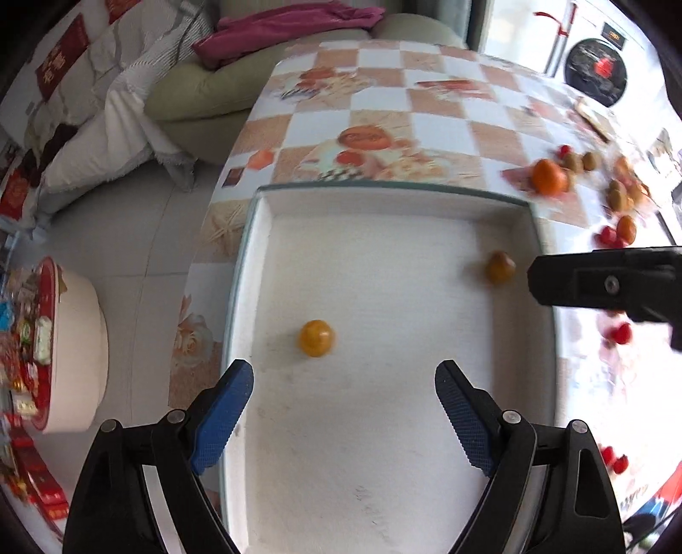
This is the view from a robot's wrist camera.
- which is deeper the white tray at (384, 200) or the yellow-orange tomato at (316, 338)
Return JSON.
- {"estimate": "white tray"}
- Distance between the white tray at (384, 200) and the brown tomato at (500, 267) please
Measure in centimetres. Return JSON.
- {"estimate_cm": 9.8}
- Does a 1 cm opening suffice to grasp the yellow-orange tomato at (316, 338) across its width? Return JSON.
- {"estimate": false}
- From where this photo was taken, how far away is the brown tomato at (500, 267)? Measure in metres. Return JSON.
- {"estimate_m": 0.163}
